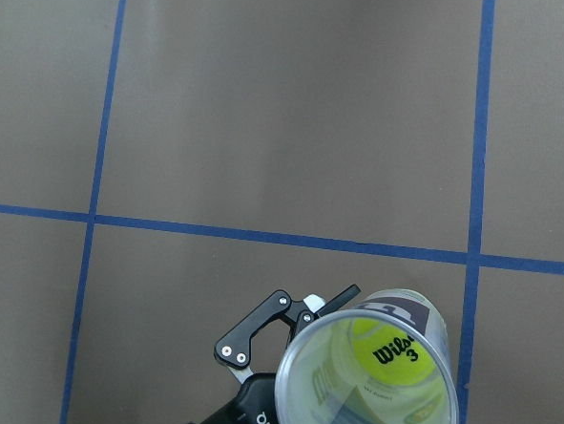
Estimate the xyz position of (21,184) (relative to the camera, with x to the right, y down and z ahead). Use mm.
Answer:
(-321, -34, 546)

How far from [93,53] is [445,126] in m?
0.413

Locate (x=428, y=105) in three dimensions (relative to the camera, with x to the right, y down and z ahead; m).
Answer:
(0.131, -0.095, 0.393)

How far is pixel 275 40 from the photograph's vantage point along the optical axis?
0.450 meters

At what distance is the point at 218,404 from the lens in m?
0.430

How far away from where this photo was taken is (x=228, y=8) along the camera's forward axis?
18.61 inches

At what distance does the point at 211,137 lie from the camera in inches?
18.25

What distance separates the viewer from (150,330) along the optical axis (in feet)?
1.523

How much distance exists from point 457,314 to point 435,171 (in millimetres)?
124

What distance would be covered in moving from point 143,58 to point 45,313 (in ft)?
1.034

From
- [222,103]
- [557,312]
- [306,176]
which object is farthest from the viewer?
[222,103]

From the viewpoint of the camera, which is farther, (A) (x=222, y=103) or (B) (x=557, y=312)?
(A) (x=222, y=103)

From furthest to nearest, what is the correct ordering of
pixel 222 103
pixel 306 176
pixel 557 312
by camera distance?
pixel 222 103 > pixel 306 176 > pixel 557 312

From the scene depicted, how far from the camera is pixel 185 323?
17.77 inches

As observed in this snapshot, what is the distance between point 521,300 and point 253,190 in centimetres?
25.7

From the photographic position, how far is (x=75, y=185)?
1.697 ft

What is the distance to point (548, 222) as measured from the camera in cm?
35.2

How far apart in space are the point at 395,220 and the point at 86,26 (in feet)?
1.432

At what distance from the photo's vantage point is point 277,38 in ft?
1.476

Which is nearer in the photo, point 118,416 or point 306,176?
point 306,176

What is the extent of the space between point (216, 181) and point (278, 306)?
0.199m

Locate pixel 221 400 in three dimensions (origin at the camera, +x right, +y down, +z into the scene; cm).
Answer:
(-5.9, 18.4, 42.9)

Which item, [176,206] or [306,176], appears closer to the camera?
[306,176]
